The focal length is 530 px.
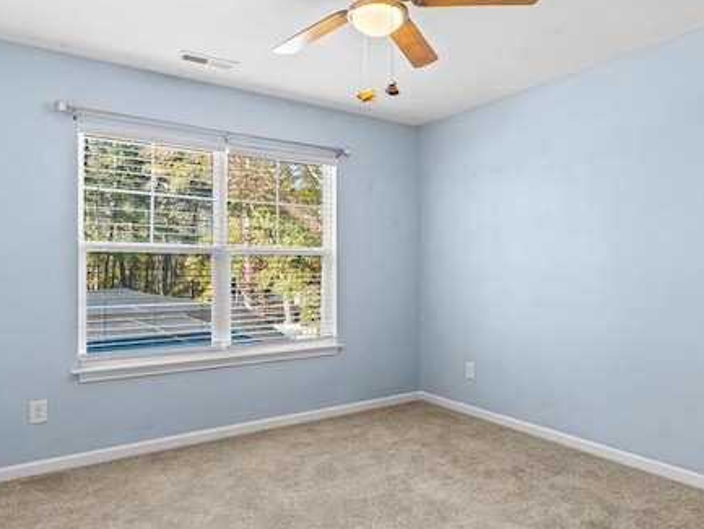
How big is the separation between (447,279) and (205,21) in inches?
107

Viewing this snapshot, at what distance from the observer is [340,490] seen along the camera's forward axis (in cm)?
286

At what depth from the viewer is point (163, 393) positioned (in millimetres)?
3597

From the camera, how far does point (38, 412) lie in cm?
318

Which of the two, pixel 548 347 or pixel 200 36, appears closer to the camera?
pixel 200 36

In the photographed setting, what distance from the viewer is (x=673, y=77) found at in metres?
2.97

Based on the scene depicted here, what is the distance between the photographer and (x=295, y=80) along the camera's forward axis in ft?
12.2

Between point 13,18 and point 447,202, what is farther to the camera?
point 447,202

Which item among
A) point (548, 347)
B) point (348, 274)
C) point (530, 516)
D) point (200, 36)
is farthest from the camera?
point (348, 274)

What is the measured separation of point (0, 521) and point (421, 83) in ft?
11.4

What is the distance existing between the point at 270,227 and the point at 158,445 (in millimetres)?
1725

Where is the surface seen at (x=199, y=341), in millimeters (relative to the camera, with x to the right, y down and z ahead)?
(-1079, 545, 3817)

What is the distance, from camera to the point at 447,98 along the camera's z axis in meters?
4.07

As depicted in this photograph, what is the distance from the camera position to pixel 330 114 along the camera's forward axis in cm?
439

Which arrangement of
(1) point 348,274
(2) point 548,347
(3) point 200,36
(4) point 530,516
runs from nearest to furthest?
(4) point 530,516, (3) point 200,36, (2) point 548,347, (1) point 348,274

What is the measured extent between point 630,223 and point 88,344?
343 centimetres

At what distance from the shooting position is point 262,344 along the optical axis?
4.07 metres

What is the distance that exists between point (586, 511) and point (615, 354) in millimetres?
1089

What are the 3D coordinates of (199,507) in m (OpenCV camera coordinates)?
(-0.76, 1.22, 2.68)

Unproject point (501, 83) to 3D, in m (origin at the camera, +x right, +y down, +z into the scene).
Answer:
(1.06, -1.27, 3.76)

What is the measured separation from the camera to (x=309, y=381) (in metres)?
4.23

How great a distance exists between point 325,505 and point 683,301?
2243 mm

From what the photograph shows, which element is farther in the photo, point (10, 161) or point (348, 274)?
point (348, 274)
